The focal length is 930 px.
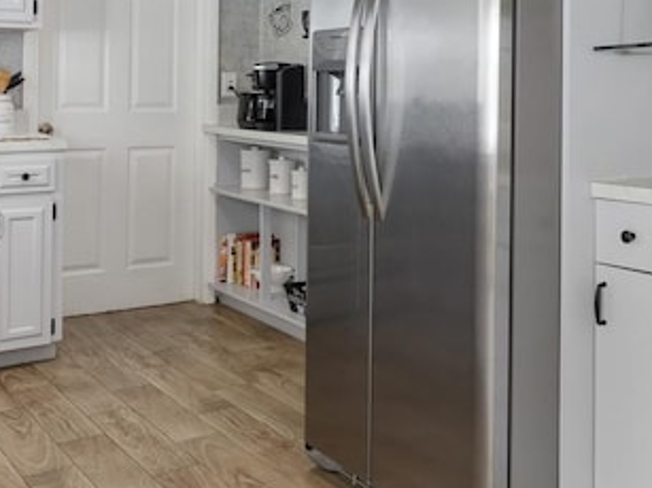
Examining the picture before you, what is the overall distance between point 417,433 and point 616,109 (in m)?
0.97

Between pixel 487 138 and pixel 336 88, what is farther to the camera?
pixel 336 88

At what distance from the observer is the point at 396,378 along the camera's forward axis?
2.48 metres

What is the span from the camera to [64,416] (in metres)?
3.46

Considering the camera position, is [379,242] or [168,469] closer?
[379,242]

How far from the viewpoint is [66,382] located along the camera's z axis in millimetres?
3864

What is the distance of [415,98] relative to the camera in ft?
7.59

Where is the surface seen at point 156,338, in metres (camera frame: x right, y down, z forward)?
(-0.79, 0.44, 4.49)

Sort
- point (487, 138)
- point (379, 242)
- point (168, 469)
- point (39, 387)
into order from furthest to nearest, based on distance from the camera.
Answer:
point (39, 387), point (168, 469), point (379, 242), point (487, 138)

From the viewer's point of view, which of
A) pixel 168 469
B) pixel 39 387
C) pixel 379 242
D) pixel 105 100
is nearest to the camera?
pixel 379 242

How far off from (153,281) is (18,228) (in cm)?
121

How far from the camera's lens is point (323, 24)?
8.76ft

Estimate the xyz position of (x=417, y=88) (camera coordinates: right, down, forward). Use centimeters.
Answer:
(23, -39, 230)

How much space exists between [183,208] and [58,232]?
1.12 m

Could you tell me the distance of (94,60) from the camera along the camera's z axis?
15.7ft

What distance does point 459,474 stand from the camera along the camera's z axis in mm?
2271

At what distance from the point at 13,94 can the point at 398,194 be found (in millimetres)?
2727

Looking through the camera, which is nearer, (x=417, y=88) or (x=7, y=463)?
(x=417, y=88)

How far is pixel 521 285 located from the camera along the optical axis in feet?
7.15

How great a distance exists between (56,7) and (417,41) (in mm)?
2901

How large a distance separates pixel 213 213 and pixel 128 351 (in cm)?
103

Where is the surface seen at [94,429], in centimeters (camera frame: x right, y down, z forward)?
(-78, 63, 332)

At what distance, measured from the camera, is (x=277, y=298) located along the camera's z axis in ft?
15.5
